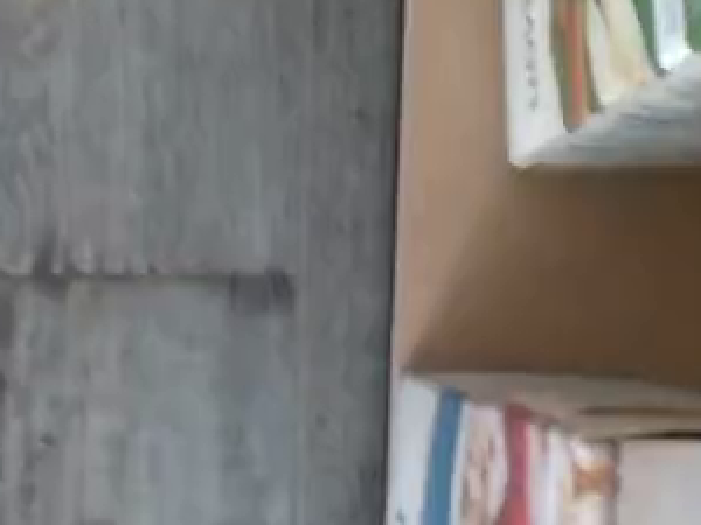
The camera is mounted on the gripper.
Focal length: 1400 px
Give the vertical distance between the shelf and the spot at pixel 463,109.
Roughly 0.0 centimetres.
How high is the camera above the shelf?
Roughly 37.6 centimetres.
